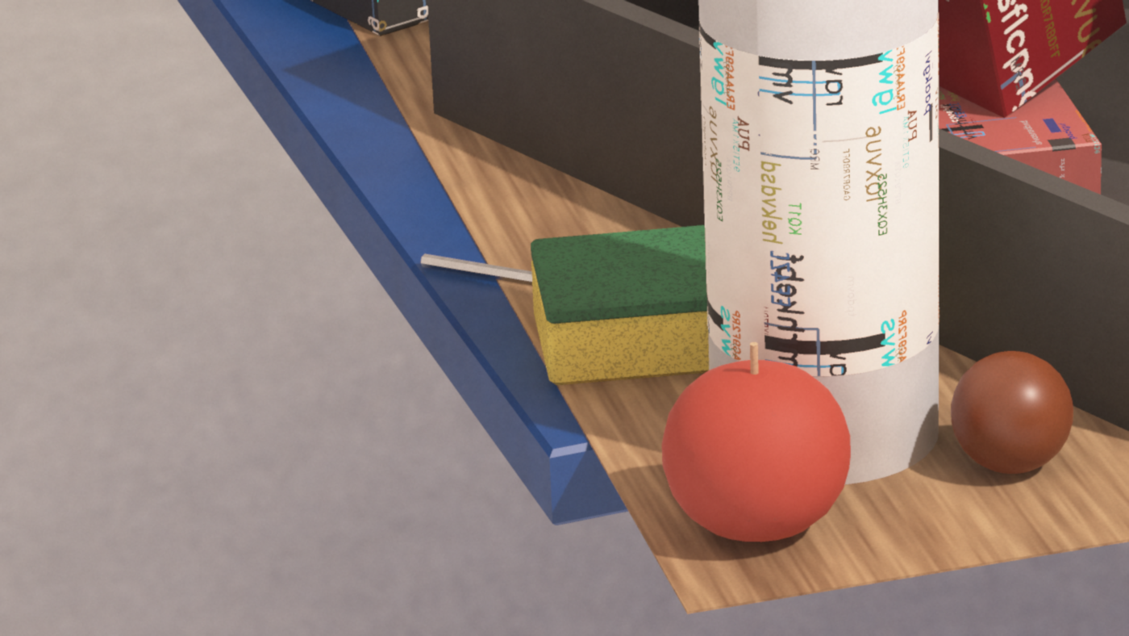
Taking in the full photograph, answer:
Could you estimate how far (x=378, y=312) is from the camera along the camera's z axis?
298.4 centimetres

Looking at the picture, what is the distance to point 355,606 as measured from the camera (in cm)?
261.8

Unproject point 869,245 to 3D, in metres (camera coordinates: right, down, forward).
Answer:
(0.097, -0.023, 1.376)

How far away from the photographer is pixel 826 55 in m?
1.344

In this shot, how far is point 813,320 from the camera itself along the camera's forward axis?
4.544 ft

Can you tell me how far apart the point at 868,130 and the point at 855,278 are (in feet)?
0.167

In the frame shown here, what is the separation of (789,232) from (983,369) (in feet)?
0.268

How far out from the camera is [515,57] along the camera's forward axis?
1.645m

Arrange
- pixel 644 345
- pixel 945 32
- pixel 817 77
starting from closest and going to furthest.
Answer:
pixel 817 77, pixel 644 345, pixel 945 32

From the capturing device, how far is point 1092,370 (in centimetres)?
144.1

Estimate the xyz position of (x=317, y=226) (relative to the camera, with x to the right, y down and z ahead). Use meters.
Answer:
(-0.178, -0.066, 3.116)

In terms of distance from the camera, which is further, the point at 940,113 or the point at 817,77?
the point at 940,113

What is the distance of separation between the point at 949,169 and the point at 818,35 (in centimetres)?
14.0

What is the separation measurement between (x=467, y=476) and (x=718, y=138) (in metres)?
1.398

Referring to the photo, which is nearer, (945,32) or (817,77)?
(817,77)

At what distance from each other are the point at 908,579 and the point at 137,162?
854mm

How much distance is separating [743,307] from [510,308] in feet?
0.542

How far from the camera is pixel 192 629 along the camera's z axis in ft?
8.534

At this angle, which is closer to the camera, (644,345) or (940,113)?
(644,345)

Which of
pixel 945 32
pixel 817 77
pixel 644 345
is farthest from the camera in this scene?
pixel 945 32

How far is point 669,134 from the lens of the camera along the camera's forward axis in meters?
1.584

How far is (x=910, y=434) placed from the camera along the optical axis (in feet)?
4.643

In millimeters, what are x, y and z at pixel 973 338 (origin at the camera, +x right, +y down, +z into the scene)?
(141, 7, 1484)
